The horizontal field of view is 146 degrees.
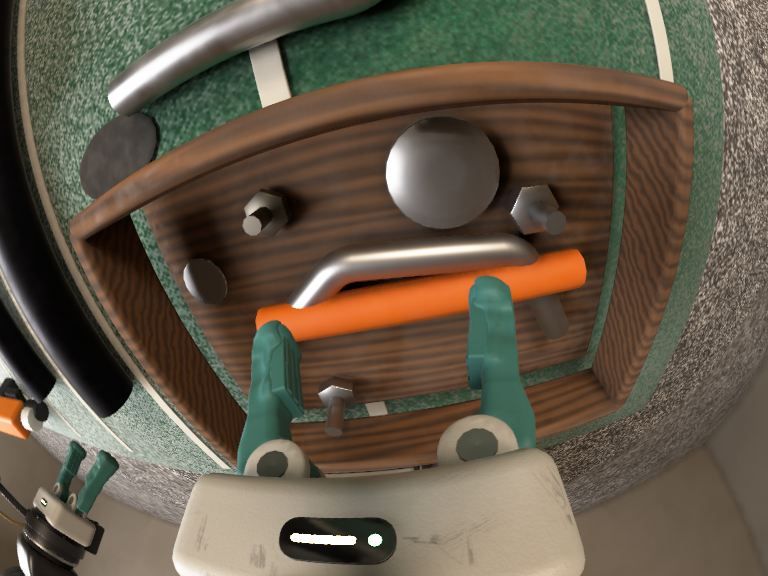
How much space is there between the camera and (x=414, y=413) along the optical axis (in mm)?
378

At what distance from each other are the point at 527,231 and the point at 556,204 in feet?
0.137

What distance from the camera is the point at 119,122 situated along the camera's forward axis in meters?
0.213

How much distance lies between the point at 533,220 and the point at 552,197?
35 mm

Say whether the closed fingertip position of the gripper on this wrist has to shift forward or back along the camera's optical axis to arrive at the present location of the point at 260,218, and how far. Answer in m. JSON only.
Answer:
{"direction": "forward", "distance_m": 0.113}

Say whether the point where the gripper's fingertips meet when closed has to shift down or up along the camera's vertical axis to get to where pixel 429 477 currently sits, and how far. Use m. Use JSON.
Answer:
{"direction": "down", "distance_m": 0.017}

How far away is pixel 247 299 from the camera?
331 mm

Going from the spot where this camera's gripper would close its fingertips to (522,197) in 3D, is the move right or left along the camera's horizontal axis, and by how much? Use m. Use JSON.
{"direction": "right", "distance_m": 0.131}

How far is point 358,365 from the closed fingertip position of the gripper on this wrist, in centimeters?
27.7

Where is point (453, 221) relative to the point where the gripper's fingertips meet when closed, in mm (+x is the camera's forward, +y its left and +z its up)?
(142, -65, 74)

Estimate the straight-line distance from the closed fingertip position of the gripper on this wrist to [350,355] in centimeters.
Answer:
26.5

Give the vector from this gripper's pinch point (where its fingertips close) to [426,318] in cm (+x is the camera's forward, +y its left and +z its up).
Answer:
(17.1, -4.4, -1.7)

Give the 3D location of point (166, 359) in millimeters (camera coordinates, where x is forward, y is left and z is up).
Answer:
(265, 240, -79)

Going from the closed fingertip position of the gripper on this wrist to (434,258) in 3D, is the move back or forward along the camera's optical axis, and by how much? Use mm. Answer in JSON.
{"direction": "forward", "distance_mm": 147}

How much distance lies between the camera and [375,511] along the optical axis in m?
0.037

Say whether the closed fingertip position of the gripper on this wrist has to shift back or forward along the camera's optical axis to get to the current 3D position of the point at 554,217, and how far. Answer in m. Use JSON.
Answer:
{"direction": "forward", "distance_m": 0.100}

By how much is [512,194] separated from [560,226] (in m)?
0.061

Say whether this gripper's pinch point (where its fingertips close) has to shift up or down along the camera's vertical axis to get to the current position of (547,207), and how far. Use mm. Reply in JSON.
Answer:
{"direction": "up", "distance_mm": 84}

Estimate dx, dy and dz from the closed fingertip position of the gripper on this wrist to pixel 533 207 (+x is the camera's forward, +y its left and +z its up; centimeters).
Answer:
(12.4, -14.0, 8.7)

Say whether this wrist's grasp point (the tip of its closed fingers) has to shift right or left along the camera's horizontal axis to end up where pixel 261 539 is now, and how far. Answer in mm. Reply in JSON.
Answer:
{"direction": "left", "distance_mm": 18}
